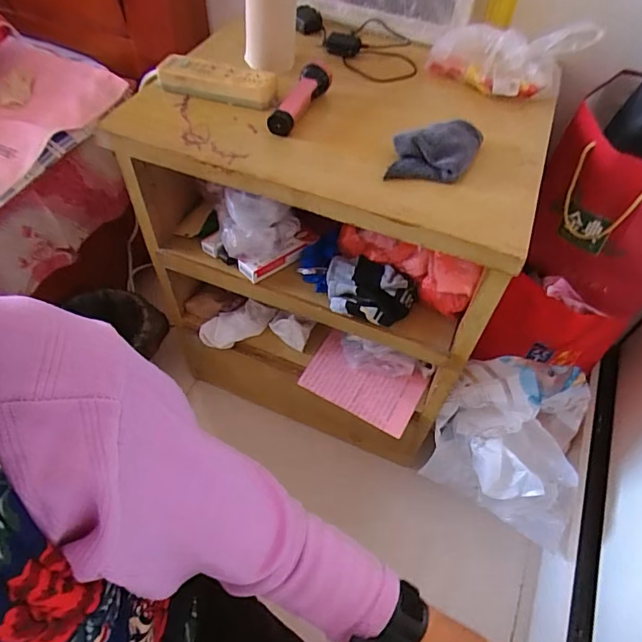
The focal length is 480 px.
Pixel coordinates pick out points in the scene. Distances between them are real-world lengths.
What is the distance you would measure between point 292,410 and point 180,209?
47.3cm

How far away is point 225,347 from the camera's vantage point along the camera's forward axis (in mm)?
920

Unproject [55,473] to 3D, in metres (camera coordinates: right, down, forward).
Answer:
(-0.094, 0.054, 0.170)

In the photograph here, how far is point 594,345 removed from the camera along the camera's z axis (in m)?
0.907

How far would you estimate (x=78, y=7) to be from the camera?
0.953m

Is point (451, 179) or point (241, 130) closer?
point (451, 179)

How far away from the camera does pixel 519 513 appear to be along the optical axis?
2.843ft

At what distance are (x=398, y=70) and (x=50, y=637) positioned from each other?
0.786 m

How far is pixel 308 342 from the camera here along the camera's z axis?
0.917 meters

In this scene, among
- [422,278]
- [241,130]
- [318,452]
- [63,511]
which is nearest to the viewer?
[63,511]

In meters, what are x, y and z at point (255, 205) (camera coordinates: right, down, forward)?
(-0.096, -0.170, 0.703)

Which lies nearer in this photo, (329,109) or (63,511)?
(63,511)

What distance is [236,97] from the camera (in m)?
0.645

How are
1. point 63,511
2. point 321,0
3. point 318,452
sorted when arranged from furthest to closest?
point 318,452 > point 321,0 > point 63,511

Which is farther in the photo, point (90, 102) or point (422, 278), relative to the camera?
point (90, 102)

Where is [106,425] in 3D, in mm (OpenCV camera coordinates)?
(-82, 40, 181)

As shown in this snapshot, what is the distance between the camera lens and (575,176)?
0.684 metres

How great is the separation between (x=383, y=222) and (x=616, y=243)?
395mm

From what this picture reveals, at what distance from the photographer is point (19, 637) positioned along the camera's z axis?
180 millimetres

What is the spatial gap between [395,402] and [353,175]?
442mm

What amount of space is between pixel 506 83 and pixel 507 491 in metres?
0.644

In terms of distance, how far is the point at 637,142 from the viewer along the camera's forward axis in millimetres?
641

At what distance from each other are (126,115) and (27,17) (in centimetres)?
64.1
